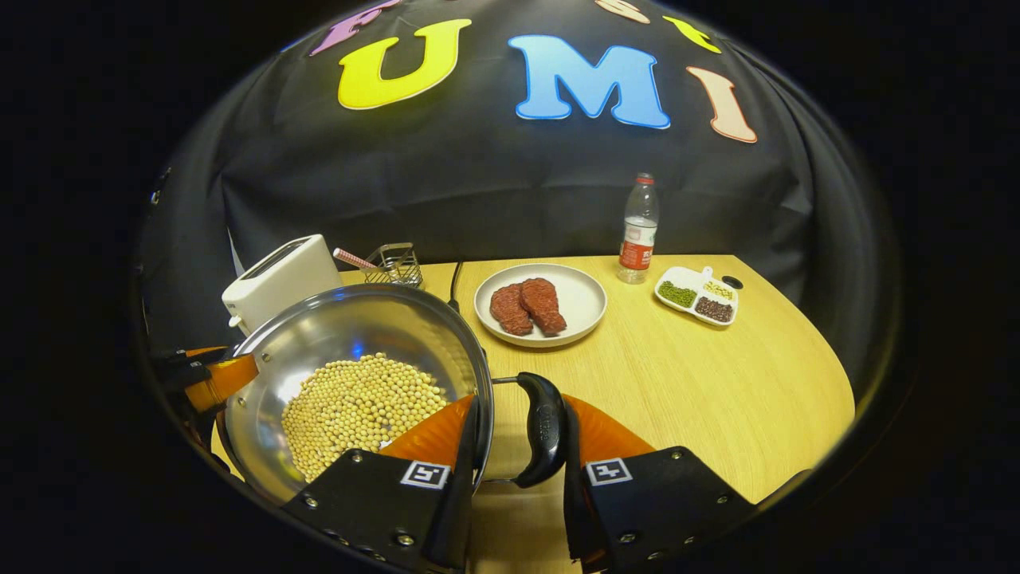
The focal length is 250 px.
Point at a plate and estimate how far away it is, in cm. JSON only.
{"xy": [578, 289], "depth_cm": 42.7}
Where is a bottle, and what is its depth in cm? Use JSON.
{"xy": [642, 202], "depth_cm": 36.8}
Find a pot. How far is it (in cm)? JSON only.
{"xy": [359, 320], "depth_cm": 23.1}
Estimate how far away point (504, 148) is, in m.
0.427
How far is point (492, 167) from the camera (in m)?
0.449
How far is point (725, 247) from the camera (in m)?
0.512
